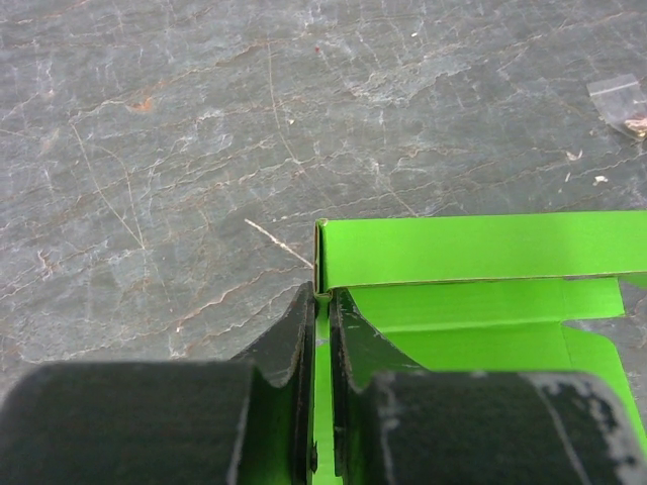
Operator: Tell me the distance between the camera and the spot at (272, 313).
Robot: 10.3 inches
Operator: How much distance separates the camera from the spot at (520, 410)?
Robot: 1.2 inches
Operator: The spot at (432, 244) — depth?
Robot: 4.8 inches
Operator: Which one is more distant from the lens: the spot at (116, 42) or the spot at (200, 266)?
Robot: the spot at (116, 42)
